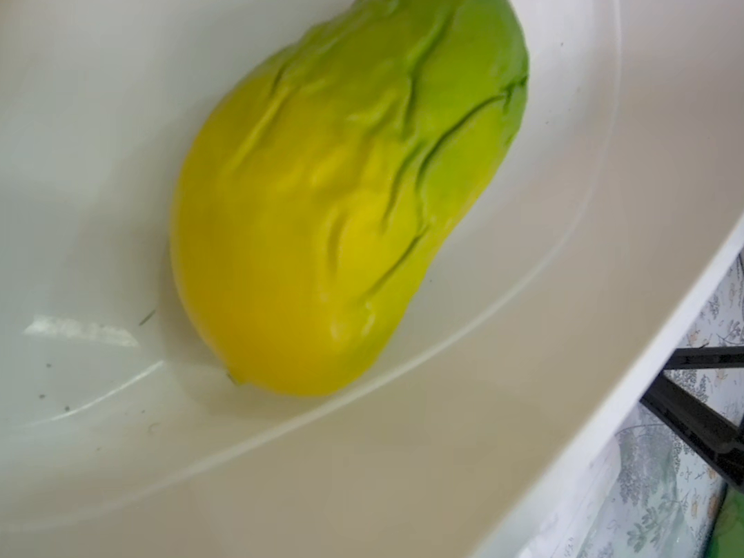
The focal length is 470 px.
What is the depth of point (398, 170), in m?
0.088
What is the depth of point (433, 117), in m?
0.092
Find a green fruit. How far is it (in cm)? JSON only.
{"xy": [347, 154], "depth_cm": 8.4}
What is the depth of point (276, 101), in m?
0.085
